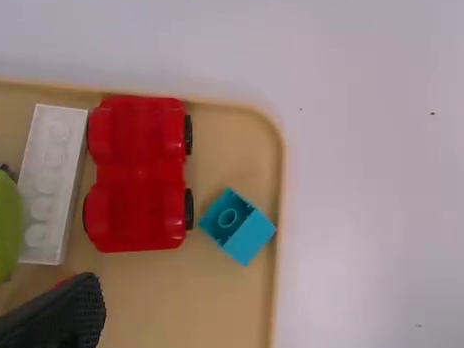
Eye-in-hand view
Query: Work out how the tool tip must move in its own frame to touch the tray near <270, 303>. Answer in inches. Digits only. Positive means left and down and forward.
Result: 0.5, 5.4, 4.8
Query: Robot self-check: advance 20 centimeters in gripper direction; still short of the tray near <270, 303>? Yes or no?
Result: No.
